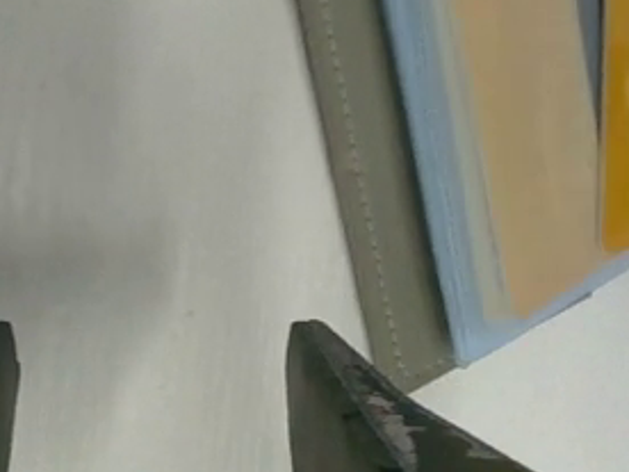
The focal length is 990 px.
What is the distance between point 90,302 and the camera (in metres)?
0.17

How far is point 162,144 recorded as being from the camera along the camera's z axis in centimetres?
17.1

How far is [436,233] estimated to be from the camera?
19.5cm

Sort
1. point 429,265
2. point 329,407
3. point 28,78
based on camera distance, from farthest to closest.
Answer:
point 429,265 > point 28,78 > point 329,407

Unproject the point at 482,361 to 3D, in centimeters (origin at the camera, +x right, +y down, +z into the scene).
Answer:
(3.5, 2.7, 22.3)

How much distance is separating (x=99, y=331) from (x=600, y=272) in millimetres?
113

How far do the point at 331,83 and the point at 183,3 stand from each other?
0.03m

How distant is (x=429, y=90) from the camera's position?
0.19 metres

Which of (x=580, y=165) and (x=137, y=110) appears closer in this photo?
(x=137, y=110)

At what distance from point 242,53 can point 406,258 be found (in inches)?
2.07

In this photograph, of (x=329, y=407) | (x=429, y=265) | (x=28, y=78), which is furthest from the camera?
(x=429, y=265)

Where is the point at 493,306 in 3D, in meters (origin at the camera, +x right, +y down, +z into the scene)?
(0.035, 0.014, 0.206)

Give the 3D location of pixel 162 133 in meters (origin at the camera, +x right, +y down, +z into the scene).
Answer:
(-0.027, -0.018, 0.170)

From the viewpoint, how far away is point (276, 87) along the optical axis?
183 mm

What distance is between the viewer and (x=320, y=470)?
0.12m

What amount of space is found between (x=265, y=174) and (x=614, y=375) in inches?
4.46

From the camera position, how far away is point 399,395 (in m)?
0.11

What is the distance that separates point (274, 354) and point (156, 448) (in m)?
0.03

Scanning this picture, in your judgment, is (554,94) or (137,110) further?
(554,94)

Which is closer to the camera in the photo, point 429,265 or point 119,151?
point 119,151

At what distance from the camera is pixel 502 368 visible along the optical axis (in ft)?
0.75

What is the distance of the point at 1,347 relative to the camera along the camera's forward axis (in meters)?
0.13

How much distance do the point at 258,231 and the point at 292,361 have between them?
0.05 meters
